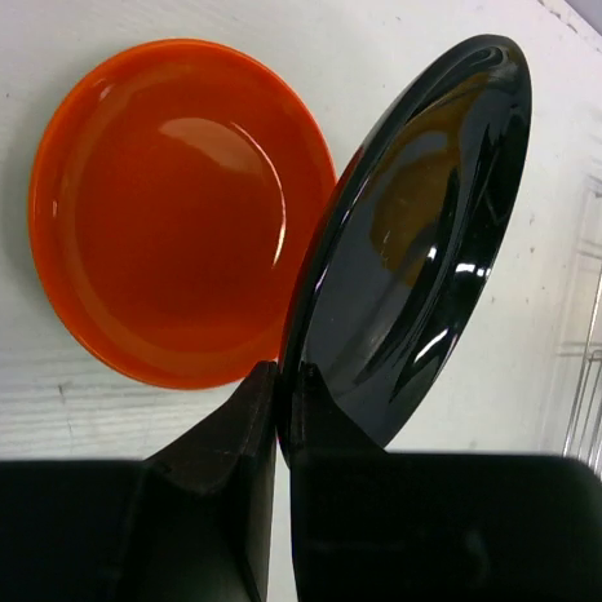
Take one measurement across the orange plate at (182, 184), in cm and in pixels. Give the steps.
Real size ~ 14.1 cm
Opposite edges: (118, 369), (226, 47)
Size in the image = sqrt((226 - 118)**2 + (369 - 47)**2) = 340 px
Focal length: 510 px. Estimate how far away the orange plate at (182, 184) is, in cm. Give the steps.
Depth = focal length * real size / size in the image = 510 * 14.1 / 340 = 21.1 cm
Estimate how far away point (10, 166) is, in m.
0.19
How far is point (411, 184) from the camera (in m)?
0.18
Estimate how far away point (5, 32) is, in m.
0.18
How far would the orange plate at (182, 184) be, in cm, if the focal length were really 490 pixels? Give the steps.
Depth = focal length * real size / size in the image = 490 * 14.1 / 340 = 20.3 cm
